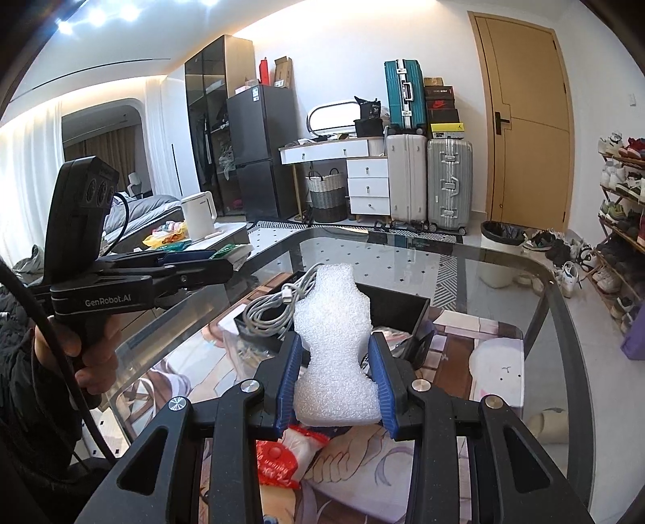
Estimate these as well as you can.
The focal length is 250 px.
<question>depth from camera for the point at (433,363)
Measure in inches.</question>
<answer>10.2</answer>
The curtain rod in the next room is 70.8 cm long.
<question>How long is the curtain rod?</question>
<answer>The curtain rod is 70.8 cm long.</answer>
<question>what is distance of the point at (451,164) to the camera
Measure in inches.</question>
<answer>59.2</answer>
<question>I'm trying to figure out if the point at (167,439) or the printed cartoon mat at (500,371) is closer to the camera. Which?</question>
<answer>point at (167,439)</answer>
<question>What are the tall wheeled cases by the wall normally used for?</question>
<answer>Carrying belongings when travelling</answer>
<question>how much deeper in the frame is the point at (300,112) than the point at (390,399)
Measure in inches.</question>
<answer>82.0</answer>
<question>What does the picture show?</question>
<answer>A gripper holds a piece of white foam over a glass table in a room with suitcases, a fridge, a vanity desk and a shoe rack.</answer>
